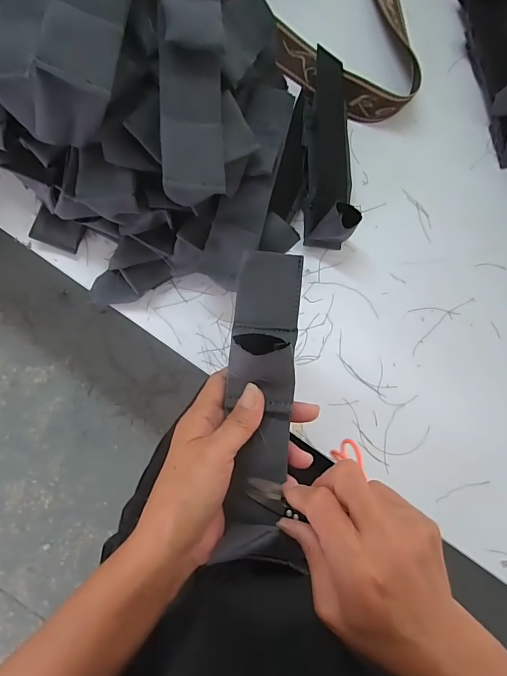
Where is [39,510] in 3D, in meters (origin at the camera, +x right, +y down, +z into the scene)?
(-0.625, 0.506, 1.126)

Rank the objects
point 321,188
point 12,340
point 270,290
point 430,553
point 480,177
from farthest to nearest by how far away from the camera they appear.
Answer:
point 12,340, point 480,177, point 321,188, point 270,290, point 430,553

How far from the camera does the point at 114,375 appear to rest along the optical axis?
115.2cm

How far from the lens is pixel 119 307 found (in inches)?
15.08

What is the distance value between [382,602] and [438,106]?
0.49 m

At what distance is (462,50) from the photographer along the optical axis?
1.450 ft

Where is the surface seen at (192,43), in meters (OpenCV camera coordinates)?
(-0.043, -0.209, 0.274)

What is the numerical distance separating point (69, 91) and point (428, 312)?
36.8 cm

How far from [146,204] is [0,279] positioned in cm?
105.3

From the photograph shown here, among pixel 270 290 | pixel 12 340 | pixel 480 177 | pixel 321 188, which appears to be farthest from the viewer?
pixel 12 340

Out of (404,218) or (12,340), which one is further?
(12,340)

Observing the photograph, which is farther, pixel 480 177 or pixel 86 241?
pixel 480 177

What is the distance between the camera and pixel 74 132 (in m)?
0.27

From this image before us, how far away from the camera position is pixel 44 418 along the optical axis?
112.7cm

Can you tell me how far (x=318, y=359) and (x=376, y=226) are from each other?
0.16 meters

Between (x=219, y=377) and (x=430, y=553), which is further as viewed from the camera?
(x=219, y=377)

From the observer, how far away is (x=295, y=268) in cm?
26.6

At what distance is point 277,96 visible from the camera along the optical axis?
0.38 meters

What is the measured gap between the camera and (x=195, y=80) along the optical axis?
0.956ft

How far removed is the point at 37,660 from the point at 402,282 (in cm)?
41.1

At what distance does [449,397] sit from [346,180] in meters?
0.25

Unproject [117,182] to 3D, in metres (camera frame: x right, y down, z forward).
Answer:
(-0.107, -0.122, 0.302)

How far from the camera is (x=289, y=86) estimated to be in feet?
1.38
